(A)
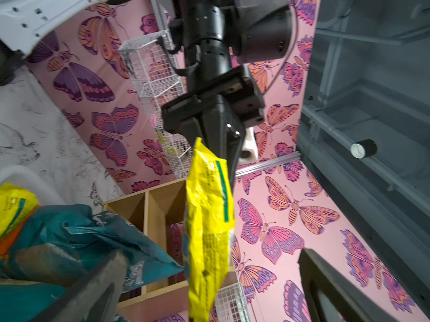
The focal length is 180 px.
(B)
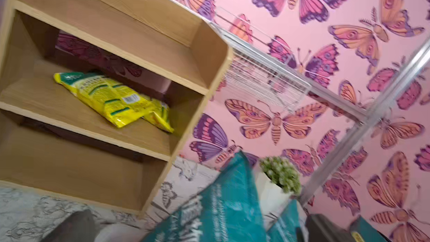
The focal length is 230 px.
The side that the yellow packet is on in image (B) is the left.
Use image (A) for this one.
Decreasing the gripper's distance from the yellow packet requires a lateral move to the left.
